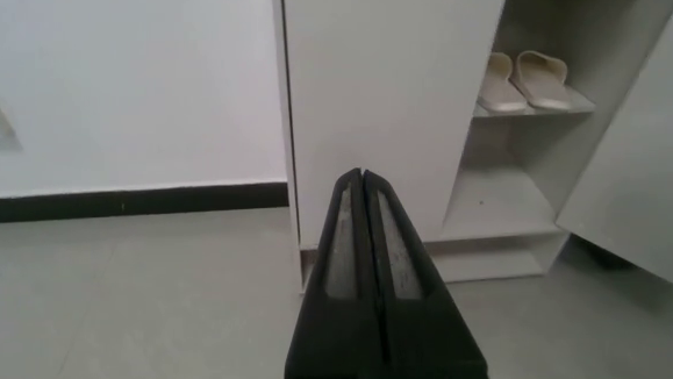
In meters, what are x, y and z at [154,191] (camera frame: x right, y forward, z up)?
(-0.416, 0.863, -0.004)

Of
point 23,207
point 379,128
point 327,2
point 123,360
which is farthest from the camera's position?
point 23,207

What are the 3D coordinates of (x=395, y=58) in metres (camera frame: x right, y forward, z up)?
(0.069, 0.454, 0.154)

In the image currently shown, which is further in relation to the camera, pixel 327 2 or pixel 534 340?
pixel 534 340

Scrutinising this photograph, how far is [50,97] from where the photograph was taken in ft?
2.348

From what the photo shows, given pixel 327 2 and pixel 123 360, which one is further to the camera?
pixel 123 360

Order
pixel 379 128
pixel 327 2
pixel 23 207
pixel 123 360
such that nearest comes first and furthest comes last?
pixel 327 2
pixel 379 128
pixel 123 360
pixel 23 207

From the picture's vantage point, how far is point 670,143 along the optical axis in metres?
0.534

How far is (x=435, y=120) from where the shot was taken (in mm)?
519

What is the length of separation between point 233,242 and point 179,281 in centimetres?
13.7

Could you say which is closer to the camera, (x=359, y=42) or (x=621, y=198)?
(x=359, y=42)

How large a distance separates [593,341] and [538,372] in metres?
0.138

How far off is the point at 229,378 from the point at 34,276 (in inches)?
19.36

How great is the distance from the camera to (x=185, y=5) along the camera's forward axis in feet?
2.115

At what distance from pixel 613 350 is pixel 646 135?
1.330ft

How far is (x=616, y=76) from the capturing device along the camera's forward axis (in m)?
0.576

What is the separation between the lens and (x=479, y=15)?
1.437ft

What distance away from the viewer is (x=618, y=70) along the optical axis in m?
0.571

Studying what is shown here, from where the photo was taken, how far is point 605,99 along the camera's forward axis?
602 millimetres

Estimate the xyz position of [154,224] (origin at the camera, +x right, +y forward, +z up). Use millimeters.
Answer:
(-424, 879, -82)

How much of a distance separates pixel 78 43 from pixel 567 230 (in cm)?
93.8

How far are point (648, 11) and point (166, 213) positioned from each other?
950 millimetres

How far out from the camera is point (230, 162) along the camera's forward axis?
0.851 metres
